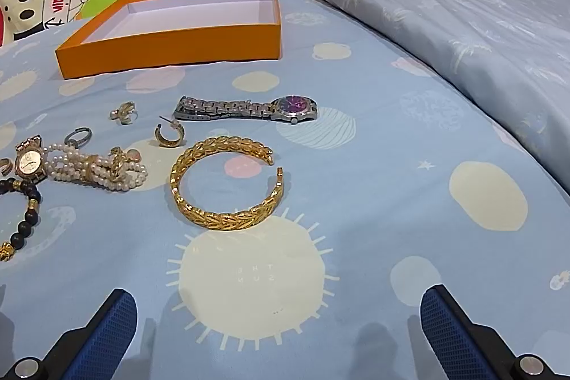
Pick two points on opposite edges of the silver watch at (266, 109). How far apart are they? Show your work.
Physical size ≈ 9.2 cm
Edge pixels: (174, 109), (317, 109)
Size in pixels = 317 − 174 = 143 px
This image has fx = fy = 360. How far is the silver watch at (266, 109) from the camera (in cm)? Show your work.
Distance from the camera = focal length × physical size / size in pixels = 360 × 9.2 / 143 = 23.2 cm
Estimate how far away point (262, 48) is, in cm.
27.4
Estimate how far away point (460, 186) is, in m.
0.18
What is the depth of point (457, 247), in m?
0.15
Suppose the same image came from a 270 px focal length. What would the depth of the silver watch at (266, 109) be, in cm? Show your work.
Distance from the camera = focal length × physical size / size in pixels = 270 × 9.2 / 143 = 17.4 cm
